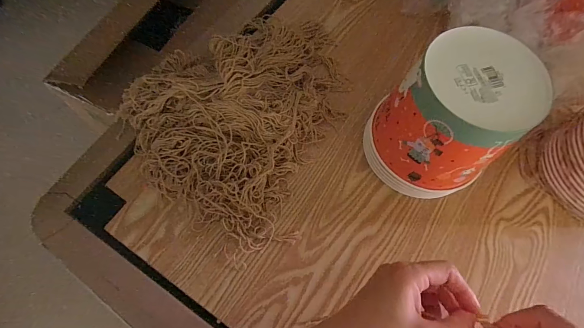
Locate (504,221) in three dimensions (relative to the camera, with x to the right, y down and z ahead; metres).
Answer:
(0.292, 0.079, 0.423)

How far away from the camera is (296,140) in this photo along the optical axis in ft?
1.426

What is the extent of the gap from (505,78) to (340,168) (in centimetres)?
21.6

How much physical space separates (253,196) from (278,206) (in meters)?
0.038

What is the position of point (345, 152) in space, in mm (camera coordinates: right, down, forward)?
(77, -17, 449)

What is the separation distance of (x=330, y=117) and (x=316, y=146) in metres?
0.054

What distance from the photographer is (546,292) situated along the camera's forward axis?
389mm

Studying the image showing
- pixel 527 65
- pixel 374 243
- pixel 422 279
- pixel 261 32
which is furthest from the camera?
pixel 261 32

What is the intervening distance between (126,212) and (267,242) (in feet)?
0.616

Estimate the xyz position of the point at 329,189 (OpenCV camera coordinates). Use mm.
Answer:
(53, 35, 428)

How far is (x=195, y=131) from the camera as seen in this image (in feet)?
1.349

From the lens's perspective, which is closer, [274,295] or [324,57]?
[274,295]

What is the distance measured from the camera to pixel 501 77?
12.59 inches

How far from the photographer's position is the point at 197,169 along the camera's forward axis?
15.85 inches

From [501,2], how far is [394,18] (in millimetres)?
160

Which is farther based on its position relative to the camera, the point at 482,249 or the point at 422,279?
the point at 482,249

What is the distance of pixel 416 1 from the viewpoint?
55.8 centimetres

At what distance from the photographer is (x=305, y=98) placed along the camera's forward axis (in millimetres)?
436

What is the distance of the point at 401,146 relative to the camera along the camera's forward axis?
0.366 metres

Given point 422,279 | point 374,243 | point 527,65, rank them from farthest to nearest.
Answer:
1. point 374,243
2. point 527,65
3. point 422,279

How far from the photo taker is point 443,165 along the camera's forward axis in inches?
13.66

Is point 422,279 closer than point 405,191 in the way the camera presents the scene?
Yes

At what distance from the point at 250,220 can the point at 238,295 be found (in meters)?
0.091
